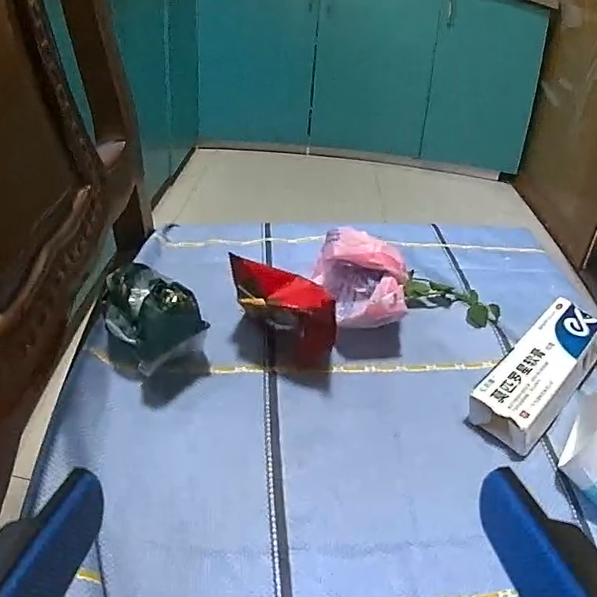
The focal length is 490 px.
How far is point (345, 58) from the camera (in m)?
1.49
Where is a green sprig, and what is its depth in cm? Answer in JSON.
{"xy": [455, 298], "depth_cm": 35.9}
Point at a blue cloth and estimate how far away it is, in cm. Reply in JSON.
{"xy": [277, 464], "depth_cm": 25.4}
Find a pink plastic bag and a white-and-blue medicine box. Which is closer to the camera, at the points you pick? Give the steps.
Pink plastic bag: at (364, 282), depth: about 31.9 cm
White-and-blue medicine box: at (538, 381), depth: about 26.6 cm
Comparison: 26.6 < 31.9
Closer to the camera: white-and-blue medicine box
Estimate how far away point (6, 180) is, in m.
0.19
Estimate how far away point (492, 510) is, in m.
0.10
